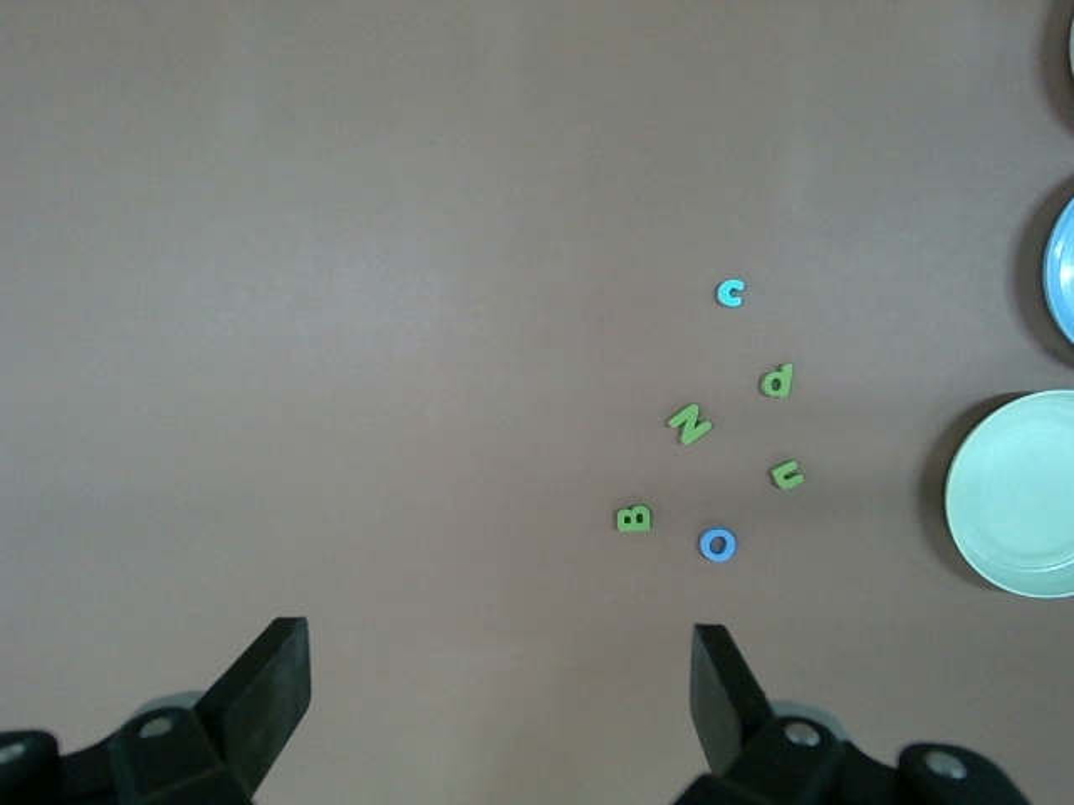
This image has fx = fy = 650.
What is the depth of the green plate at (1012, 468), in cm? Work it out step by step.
Real size: about 18.1 cm
Edge pixels: (1010, 403), (1010, 591)
Size in pixels = 591 - 403 = 188 px
Depth = focal length * real size / size in pixels = 650 * 18.1 / 188 = 62.6 cm
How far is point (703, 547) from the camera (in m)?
0.638
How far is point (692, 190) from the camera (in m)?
0.607
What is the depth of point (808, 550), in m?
0.640
